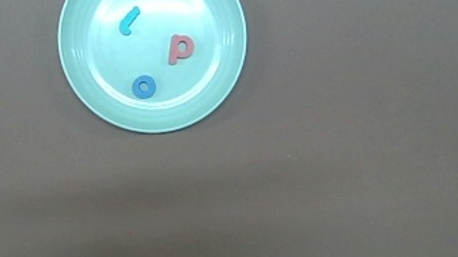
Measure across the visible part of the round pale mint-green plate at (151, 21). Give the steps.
True size ≈ 19.6 cm
Opposite edges: (59, 38), (245, 38)
Apparent size = 245 - 59 = 186 px
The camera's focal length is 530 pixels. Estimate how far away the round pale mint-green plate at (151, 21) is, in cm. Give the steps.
Distance = focal length * true size / apparent size = 530 * 19.6 / 186 = 55.8 cm
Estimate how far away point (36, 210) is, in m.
0.589
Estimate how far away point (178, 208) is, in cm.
59.4
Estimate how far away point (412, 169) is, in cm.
59.8
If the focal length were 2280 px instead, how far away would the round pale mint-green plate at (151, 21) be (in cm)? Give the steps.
Distance = focal length * true size / apparent size = 2280 * 19.6 / 186 = 240.3 cm
